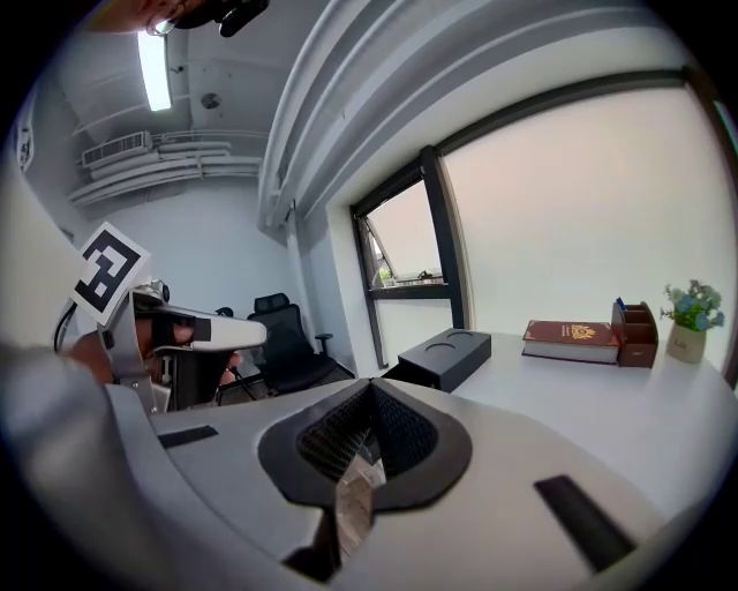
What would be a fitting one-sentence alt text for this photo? A fisheye view from a gripper shows an office-like room with a white table, a window and a dark chair.
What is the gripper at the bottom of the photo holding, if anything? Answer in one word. Nothing
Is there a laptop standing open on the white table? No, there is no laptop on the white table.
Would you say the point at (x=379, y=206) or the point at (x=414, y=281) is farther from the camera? I'd go with the point at (x=414, y=281).
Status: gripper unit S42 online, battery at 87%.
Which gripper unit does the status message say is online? The status message says that gripper unit S42 is online.
